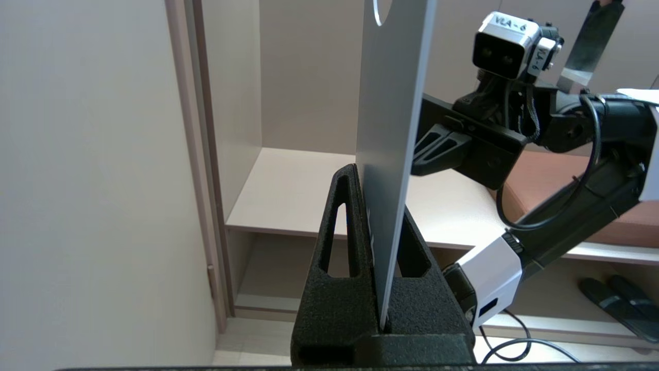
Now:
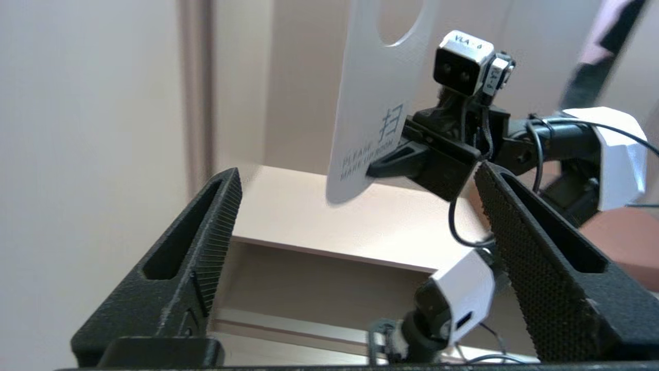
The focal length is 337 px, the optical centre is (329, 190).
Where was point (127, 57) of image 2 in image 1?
[115, 59]
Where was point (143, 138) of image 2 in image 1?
[142, 144]
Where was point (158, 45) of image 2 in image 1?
[145, 39]
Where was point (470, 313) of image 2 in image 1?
[495, 300]
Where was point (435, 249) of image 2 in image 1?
[446, 221]
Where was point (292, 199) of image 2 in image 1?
[297, 181]
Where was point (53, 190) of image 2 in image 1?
[58, 218]
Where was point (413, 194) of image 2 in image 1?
hidden
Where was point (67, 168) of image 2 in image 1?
[69, 192]
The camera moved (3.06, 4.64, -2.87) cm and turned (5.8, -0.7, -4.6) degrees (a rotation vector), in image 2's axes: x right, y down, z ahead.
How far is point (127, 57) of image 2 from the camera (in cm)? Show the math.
In image 1: (115, 59)
Lens distortion: small
Corrected for the turn = (115, 59) rotated by (-5.8, 0.7, 4.6) degrees = (137, 82)
Parallax in y = 82 - 57 = 25 px
Pixels from centre = 82 - 190 = -108 px
Depth = (focal length * move down - pixels from centre * move ahead) / parallax = (337 * 4.64 - (-108) * (-2.87)) / 25 = (1563.68 - 309.96) / 25 = 1253.72 / 25 = 50.1 cm
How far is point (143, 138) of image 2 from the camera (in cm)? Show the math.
In image 1: (142, 144)
Lens distortion: small
Corrected for the turn = (142, 144) rotated by (-5.8, 0.7, 4.6) degrees = (152, 164)
Parallax in y = 164 - 138 = 26 px
Pixels from centre = 164 - 190 = -26 px
Depth = (focal length * move down - pixels from centre * move ahead) / parallax = (337 * 4.64 - (-26) * (-2.87)) / 26 = (1563.68 - 74.62) / 26 = 1489.06 / 26 = 57.3 cm
